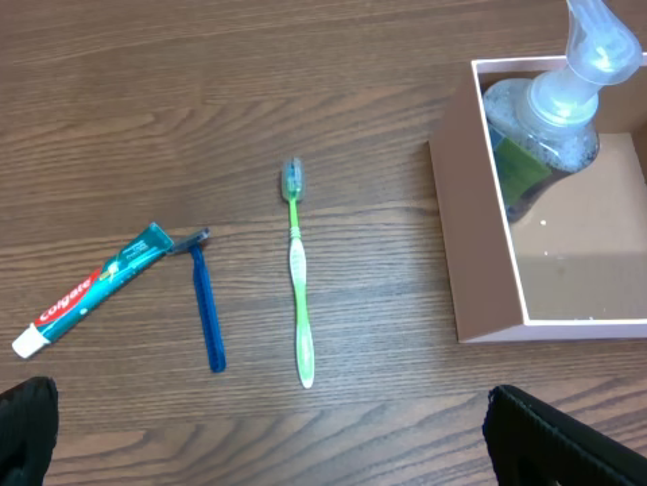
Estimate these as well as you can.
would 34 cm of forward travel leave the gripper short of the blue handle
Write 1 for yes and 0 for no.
0
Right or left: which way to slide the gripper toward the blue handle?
left
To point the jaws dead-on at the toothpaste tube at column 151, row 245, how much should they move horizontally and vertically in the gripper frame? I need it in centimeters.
left by 10.3, then down by 9.2
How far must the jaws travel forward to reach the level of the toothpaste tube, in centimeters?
26.2
